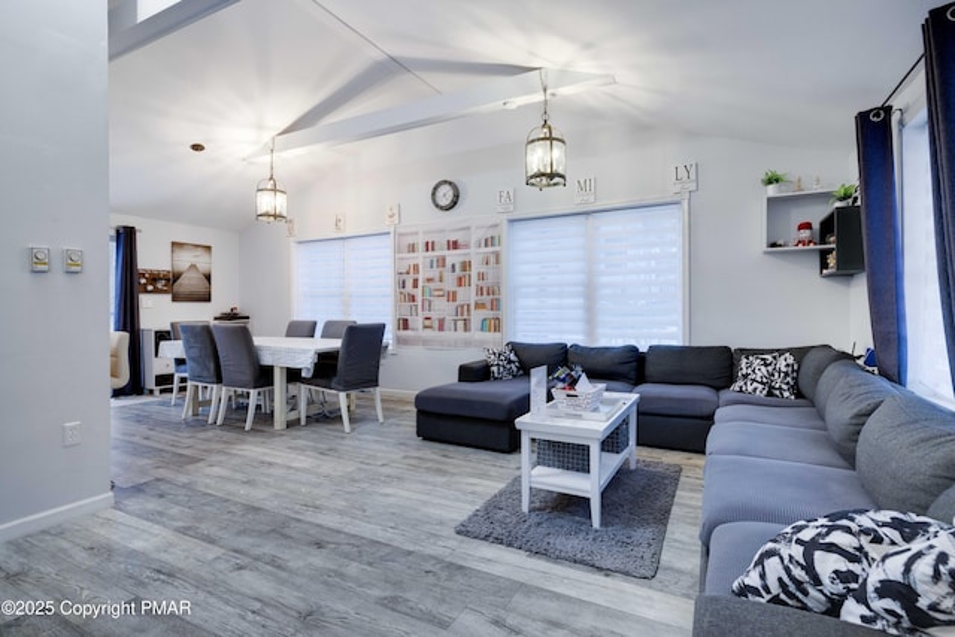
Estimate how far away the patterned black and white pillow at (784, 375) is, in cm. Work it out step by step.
Endpoints: (785, 351), (784, 399)
Real span ≈ 35.6 cm
Span in the image = √((785 − 784)² + (399 − 351)²) = 48 px
Focal length ≈ 470 px
Distance = focal length × real span / span in the image = 470 × 35.6 / 48 = 348.6 cm
